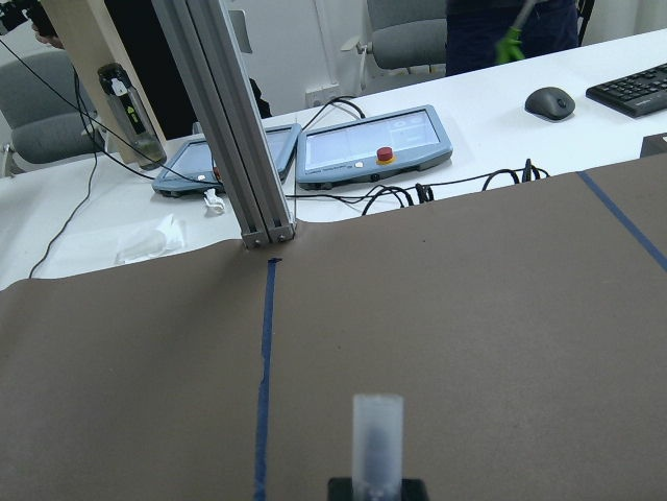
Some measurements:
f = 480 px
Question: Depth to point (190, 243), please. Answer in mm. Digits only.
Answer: 861

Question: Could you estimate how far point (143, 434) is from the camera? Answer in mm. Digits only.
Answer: 433

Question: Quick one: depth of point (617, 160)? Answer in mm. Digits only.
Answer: 801

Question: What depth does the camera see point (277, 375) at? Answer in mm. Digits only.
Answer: 456

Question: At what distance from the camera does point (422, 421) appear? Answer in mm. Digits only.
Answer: 390

